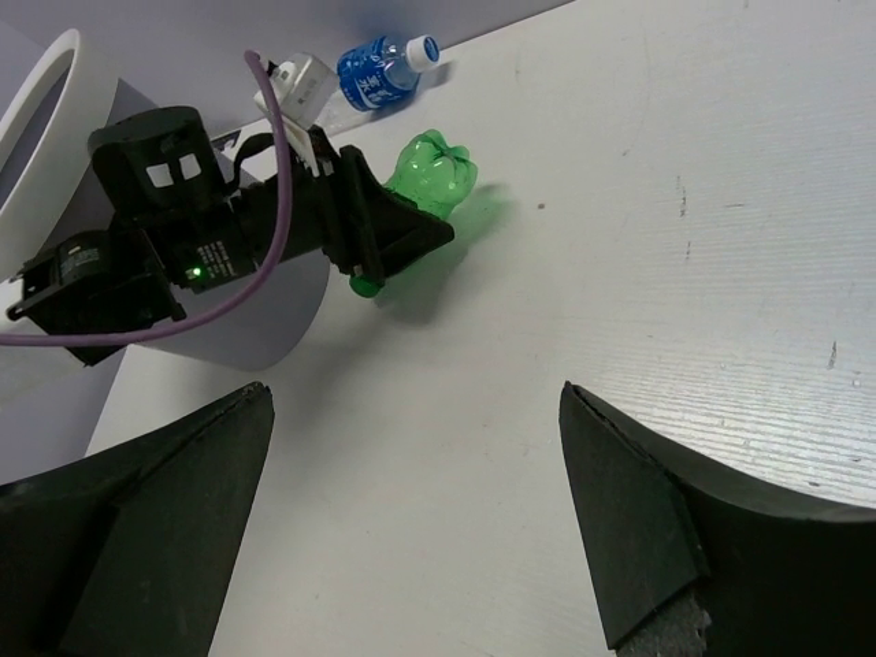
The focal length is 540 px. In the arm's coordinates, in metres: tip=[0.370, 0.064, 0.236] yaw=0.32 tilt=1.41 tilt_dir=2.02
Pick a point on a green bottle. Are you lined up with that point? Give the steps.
Green bottle: pixel (435, 174)
Going straight down, the gripper lands at: (654, 510)
Gap right in the image ≈ -0.109 m
Gap up in the image ≈ 0.264 m
Image right, in the arm's axes = (cos(yaw), sin(yaw)) = (cos(0.32), sin(0.32)) = (0.949, 0.315)
Image up, in the arm's axes = (-sin(yaw), cos(yaw)) = (-0.315, 0.949)
Move = gap right * image right + gap up * image up = -0.109 * (0.949, 0.315) + 0.264 * (-0.315, 0.949) = (-0.187, 0.216) m
Goal = tip + move = (0.370, 0.064) + (-0.187, 0.216) = (0.183, 0.280) m
Length of the move = sqrt((-0.187)^2 + 0.216^2) = 0.286 m
Lined up (within 0.02 m)? 0.286 >= 0.02, so no
